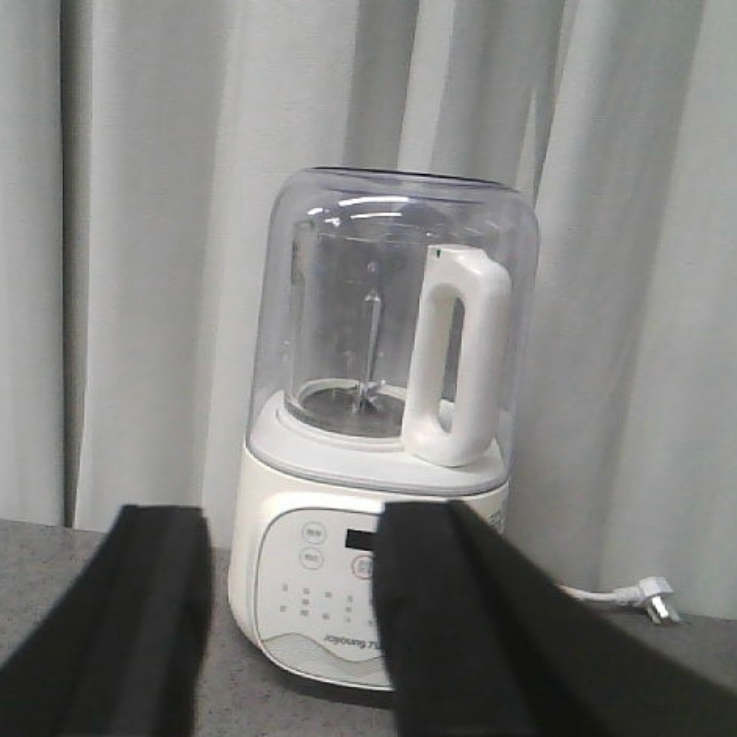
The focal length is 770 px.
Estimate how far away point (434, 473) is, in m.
0.538
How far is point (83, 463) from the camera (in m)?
0.748
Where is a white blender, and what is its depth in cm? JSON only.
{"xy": [434, 382], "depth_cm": 56.0}
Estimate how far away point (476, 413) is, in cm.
52.8
